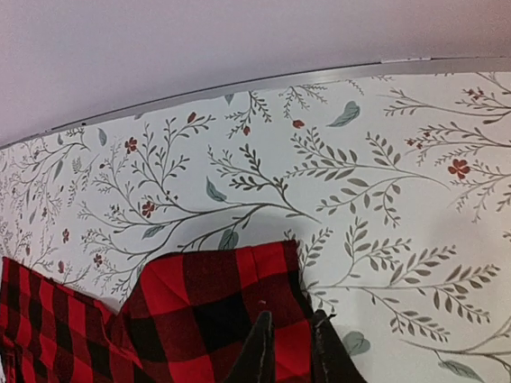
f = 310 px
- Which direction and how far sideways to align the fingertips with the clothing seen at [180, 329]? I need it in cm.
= left by 7.0
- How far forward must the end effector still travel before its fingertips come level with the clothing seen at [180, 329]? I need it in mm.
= 48
